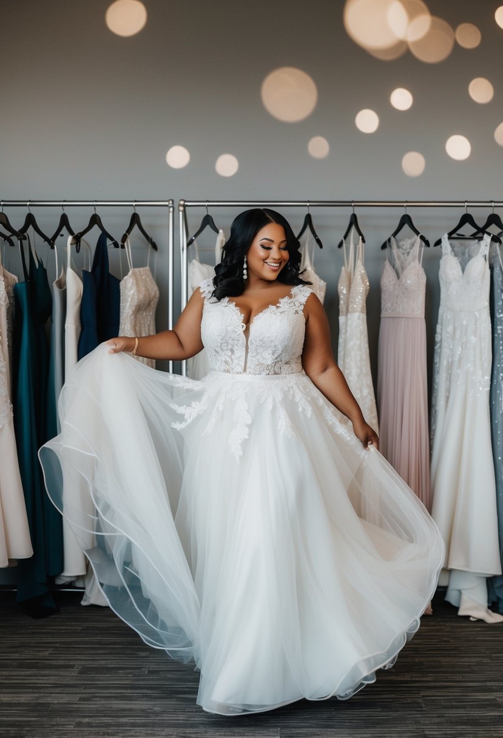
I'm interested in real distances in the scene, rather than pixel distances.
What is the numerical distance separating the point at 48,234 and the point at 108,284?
2.20ft

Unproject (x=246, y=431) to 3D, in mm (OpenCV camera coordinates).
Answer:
(-20, 230, 2477)

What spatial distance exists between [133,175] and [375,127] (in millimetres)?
1432

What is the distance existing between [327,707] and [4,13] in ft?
12.7

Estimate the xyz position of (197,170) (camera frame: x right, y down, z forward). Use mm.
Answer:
(-311, -1140, 3893)

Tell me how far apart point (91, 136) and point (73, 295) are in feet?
3.63

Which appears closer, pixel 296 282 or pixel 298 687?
pixel 298 687

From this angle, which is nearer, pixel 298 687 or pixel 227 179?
pixel 298 687

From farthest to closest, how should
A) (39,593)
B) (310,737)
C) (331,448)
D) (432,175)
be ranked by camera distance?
(432,175) → (39,593) → (331,448) → (310,737)

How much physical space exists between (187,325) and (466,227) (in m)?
1.97

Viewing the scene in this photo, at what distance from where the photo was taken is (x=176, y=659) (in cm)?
257

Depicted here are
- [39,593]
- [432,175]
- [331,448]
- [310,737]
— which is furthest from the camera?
[432,175]

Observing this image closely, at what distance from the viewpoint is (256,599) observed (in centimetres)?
226

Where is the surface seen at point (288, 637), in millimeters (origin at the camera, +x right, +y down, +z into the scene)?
(122, 887, 2234)

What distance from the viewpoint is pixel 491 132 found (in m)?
3.97

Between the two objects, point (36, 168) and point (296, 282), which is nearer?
point (296, 282)

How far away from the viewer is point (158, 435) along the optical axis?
2.68 m

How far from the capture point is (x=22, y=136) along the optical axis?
12.6ft

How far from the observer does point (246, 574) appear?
2275mm

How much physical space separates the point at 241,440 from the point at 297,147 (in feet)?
7.01

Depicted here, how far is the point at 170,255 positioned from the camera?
342cm

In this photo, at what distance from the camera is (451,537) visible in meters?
3.44

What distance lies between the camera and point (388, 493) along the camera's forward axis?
2645 mm
